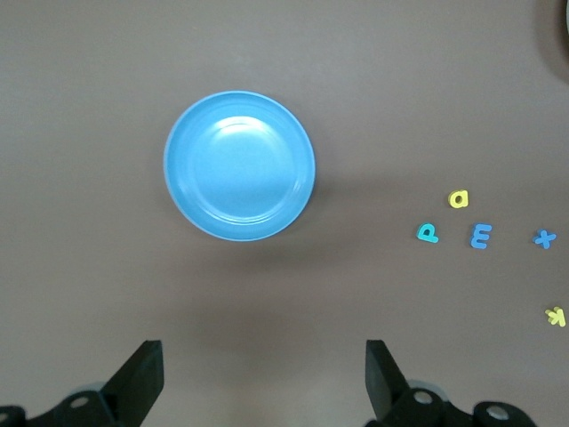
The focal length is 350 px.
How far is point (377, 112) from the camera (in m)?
0.459
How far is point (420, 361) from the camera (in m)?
0.556
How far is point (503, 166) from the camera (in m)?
0.477
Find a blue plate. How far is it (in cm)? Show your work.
Position in the image: (238, 165)
Edge pixels: (164, 166), (315, 166)
Size in pixels = 315 - 164 = 151 px
True size: about 19.9 cm
Distance = focal length * true size / size in pixels = 350 * 19.9 / 151 = 46.1 cm
